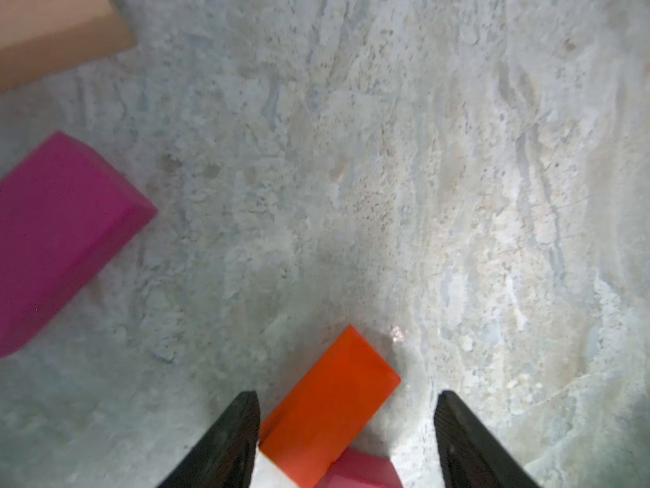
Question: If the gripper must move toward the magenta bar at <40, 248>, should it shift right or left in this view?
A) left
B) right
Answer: A

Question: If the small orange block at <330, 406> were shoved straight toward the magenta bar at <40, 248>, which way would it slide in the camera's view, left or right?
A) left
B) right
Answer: A

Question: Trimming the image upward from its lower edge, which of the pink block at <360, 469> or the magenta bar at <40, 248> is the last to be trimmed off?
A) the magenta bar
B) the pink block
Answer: A

